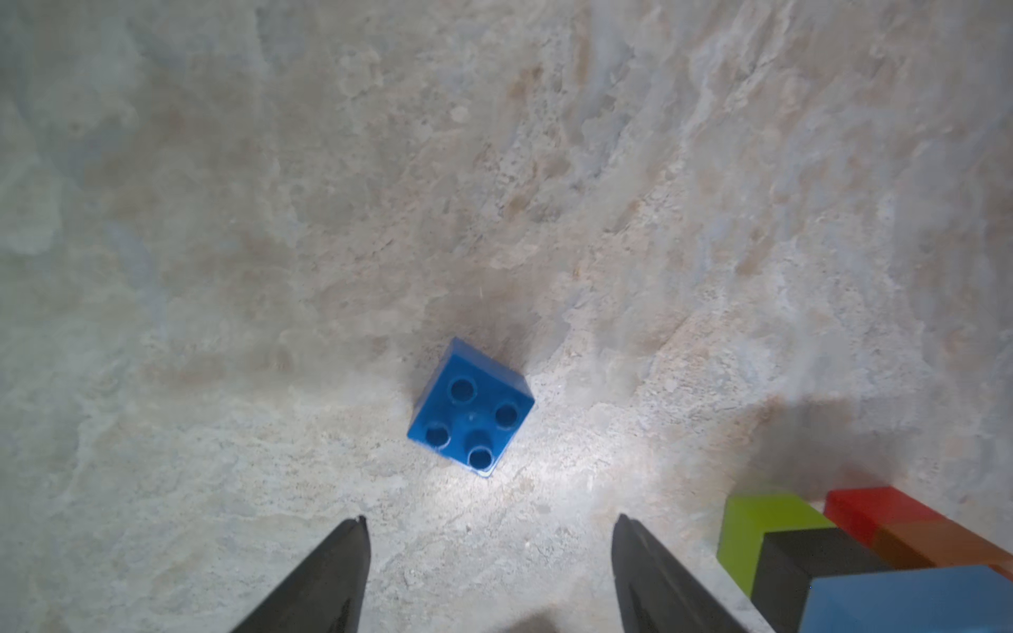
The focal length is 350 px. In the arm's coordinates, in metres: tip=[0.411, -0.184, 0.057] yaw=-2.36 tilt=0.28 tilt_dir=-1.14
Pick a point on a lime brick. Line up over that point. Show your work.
Lime brick: at (761, 521)
Spot straight below the gripper: (482, 455)
Gap right in the image ≈ 0.108 m
Gap up in the image ≈ -0.026 m
Image right, in the arm's axes = (cos(yaw), sin(yaw)) = (cos(-2.36), sin(-2.36)) = (-0.710, -0.704)
Image up, in the arm's axes = (-sin(yaw), cos(yaw)) = (0.704, -0.710)
Move = gap right · image right + gap up · image up = 0.108 · (-0.710, -0.704) + (-0.026) · (0.704, -0.710) = (-0.095, -0.058) m
New position = tip + move = (0.411, -0.184) + (-0.095, -0.058) = (0.316, -0.242) m
Distance to move = √((-0.095)² + (-0.058)²) = 0.111 m
Lined up before moving (within 0.02 m)? 0.111 ≥ 0.02, so no
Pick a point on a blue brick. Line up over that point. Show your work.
Blue brick: at (471, 408)
Spot straight below the gripper: (482, 455)
Gap right in the image ≈ -0.004 m
Gap up in the image ≈ 0.025 m
Image right, in the arm's axes = (cos(yaw), sin(yaw)) = (cos(-2.36), sin(-2.36)) = (-0.710, -0.704)
Image up, in the arm's axes = (-sin(yaw), cos(yaw)) = (0.704, -0.710)
Move = gap right · image right + gap up · image up = -0.004 · (-0.710, -0.704) + 0.025 · (0.704, -0.710) = (0.020, -0.015) m
New position = tip + move = (0.411, -0.184) + (0.020, -0.015) = (0.431, -0.199) m
Distance to move = √(0.020² + (-0.015)²) = 0.025 m
Lined up before moving (within 0.02 m)? 0.025 ≥ 0.02, so no
